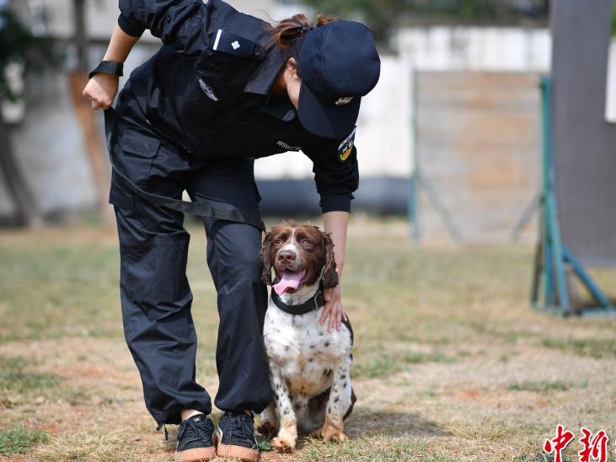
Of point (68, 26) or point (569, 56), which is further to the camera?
point (68, 26)

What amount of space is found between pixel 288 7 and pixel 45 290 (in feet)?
193

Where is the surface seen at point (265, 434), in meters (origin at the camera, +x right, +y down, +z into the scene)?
(-0.20, 0.94, 8.33)

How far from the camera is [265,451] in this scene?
25.7 feet

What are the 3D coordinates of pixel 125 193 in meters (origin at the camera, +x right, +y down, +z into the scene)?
(-0.79, -0.16, 7.77)

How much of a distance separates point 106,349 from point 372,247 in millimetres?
12774

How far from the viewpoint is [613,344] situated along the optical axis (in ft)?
40.3

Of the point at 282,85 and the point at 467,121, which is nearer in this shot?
the point at 282,85

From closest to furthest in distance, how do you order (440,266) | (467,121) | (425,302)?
(425,302) < (440,266) < (467,121)

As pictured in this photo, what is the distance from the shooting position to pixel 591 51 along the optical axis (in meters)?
14.9

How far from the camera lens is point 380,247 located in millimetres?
24724

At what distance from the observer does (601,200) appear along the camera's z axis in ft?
49.9

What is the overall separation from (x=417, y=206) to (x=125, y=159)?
60.4 ft

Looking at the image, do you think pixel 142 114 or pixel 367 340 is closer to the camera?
pixel 142 114

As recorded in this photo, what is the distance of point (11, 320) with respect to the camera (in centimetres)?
1410

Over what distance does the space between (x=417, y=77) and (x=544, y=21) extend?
14250 mm

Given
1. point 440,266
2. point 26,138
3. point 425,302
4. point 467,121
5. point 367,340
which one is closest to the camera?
point 367,340

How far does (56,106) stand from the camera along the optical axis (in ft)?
108

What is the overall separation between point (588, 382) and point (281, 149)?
356 cm

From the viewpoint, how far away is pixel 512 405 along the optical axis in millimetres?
9416

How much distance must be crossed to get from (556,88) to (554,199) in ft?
3.03

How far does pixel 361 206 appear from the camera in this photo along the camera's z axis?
33.7 metres

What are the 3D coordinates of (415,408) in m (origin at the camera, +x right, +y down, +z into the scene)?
(0.55, 0.92, 9.31)
